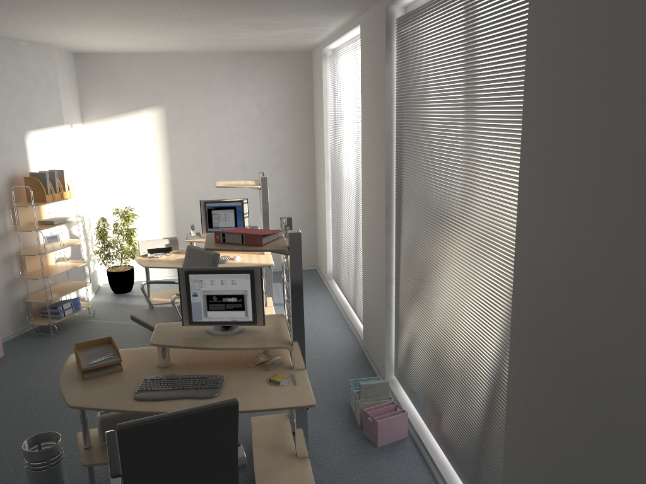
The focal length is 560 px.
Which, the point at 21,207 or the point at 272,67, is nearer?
the point at 21,207

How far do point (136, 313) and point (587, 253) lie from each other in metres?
3.96

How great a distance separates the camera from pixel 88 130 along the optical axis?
283 inches

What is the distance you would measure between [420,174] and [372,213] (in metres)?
1.09

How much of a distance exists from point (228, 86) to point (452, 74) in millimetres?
4836

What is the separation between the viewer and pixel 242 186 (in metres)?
5.84

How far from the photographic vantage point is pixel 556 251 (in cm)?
204

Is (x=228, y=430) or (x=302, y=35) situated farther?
(x=302, y=35)

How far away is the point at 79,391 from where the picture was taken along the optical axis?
3.12 metres

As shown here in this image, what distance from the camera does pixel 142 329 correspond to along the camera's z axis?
594 centimetres

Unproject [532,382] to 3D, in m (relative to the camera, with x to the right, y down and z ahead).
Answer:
(0.85, 0.57, 2.27)

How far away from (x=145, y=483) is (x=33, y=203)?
13.9 ft

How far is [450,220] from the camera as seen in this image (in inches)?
126

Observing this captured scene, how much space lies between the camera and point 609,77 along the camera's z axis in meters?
1.70

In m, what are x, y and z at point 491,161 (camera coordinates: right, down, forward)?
(0.80, -0.38, 2.65)

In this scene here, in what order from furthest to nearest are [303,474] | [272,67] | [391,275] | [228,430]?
[272,67] > [391,275] > [303,474] > [228,430]

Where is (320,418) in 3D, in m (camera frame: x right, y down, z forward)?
(-0.02, 1.31, 4.15)

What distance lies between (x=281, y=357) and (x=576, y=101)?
2229 mm

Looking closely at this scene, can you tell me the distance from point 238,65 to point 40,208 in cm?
304

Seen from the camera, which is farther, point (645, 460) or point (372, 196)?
point (372, 196)

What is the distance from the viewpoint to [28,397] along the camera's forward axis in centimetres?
457

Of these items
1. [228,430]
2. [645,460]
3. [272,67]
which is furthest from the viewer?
[272,67]

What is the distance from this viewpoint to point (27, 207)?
18.0 feet
